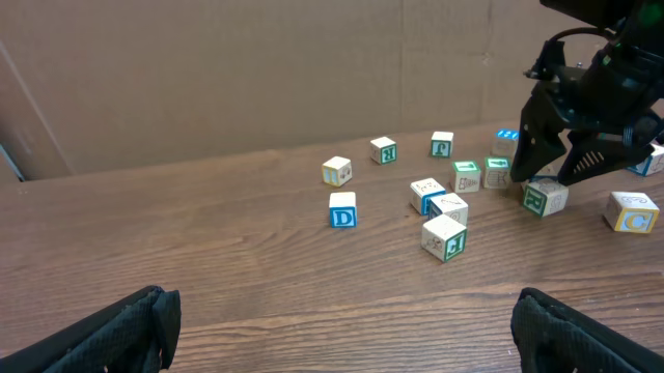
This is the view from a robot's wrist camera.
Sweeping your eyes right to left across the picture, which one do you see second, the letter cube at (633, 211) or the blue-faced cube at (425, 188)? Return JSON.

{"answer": "the blue-faced cube"}

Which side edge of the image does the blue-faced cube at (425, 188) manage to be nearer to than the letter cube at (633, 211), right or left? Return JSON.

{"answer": "left"}

